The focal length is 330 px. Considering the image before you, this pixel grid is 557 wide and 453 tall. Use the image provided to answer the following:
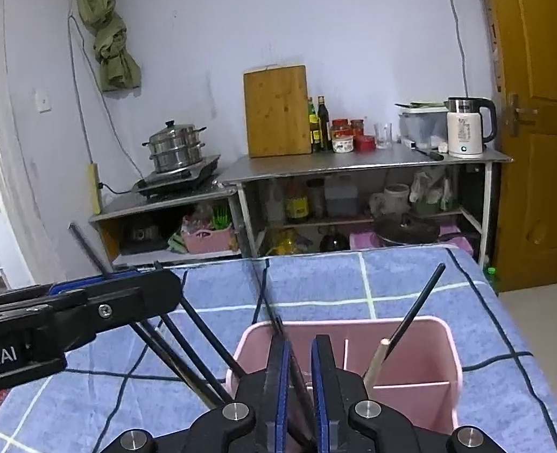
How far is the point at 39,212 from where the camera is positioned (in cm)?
109.5

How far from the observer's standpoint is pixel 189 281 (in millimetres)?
604

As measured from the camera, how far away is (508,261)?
1.319 m

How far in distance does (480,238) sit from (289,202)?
91.2 cm

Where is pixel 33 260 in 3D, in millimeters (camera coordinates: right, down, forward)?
(-1051, 109, 1126)

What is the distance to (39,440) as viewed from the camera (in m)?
0.281

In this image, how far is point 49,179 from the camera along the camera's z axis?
1.145m

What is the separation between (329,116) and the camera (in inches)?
61.35

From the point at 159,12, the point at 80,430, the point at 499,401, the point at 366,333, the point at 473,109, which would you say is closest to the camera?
the point at 366,333

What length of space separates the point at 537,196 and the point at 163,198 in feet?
5.482

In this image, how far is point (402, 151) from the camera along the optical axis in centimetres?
135.0

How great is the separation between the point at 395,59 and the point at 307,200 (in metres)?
0.839

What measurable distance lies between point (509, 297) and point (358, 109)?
1.196 meters

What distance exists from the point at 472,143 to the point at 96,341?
4.292 ft

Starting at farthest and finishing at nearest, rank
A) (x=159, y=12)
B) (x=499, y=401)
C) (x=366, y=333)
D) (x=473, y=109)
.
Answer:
(x=159, y=12), (x=473, y=109), (x=499, y=401), (x=366, y=333)

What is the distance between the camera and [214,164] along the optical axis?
5.146 ft

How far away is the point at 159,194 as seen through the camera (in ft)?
4.490

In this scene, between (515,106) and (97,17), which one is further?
(97,17)

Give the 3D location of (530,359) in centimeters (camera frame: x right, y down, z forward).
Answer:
(29.3, 14.6, 27.9)

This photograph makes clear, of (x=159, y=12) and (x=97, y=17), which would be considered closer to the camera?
(x=97, y=17)

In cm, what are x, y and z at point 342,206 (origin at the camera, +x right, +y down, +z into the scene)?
(30.6, -9.8, 157.4)

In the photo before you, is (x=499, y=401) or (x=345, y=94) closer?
(x=499, y=401)

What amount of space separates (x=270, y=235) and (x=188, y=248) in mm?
440
